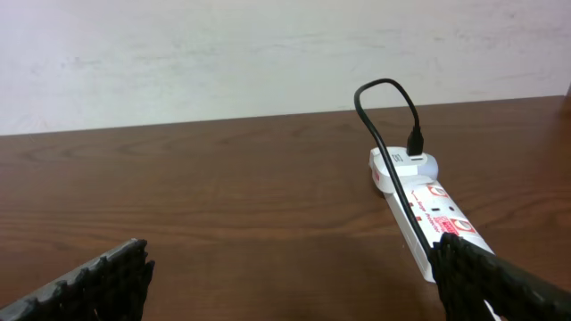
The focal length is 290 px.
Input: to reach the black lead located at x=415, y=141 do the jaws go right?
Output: Yes
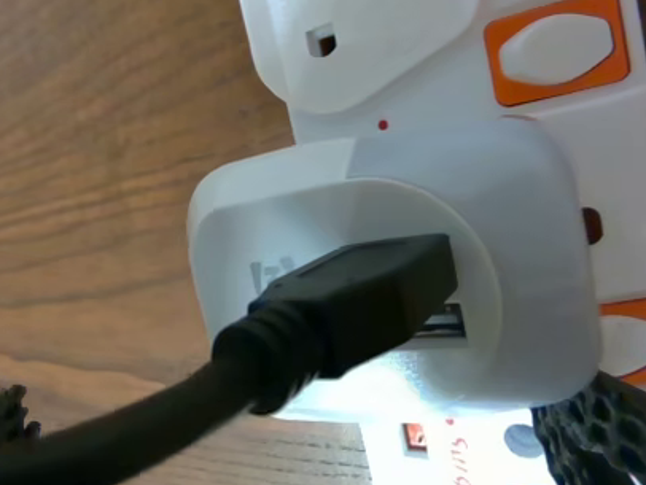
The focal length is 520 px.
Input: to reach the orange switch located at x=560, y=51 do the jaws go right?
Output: Yes
